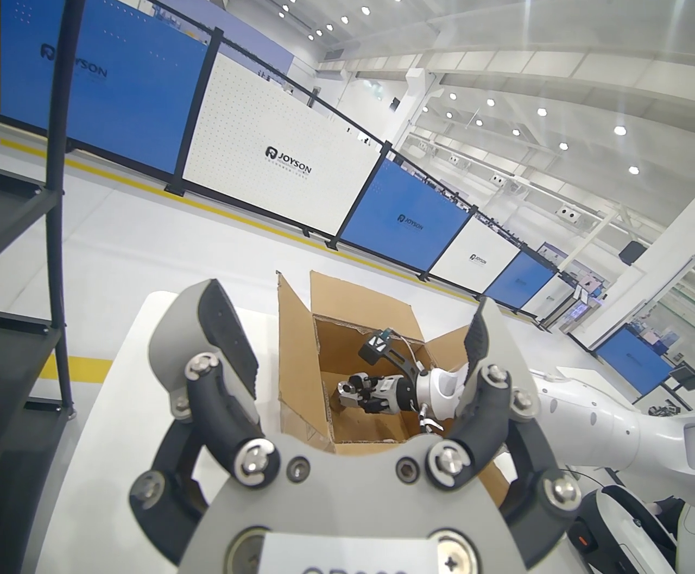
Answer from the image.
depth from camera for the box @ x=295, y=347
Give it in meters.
0.3 metres
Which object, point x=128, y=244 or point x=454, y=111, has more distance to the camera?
Point x=454, y=111
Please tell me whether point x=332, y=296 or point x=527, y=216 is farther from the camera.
Point x=527, y=216
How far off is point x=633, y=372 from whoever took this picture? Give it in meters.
4.6 metres
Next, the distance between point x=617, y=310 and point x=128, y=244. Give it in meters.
7.6 metres
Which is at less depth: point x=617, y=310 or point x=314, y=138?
Point x=314, y=138
